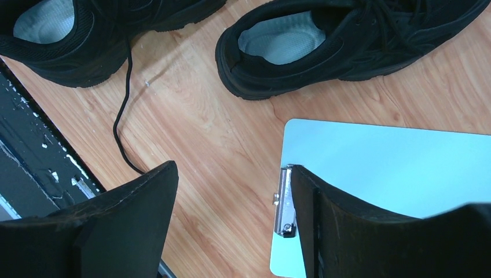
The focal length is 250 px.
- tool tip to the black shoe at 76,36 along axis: 13.3 cm
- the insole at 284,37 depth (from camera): 25.7 cm
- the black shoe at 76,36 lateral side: Left
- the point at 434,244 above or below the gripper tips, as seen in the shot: Below
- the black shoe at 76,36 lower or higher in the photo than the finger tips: Higher
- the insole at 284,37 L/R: Right
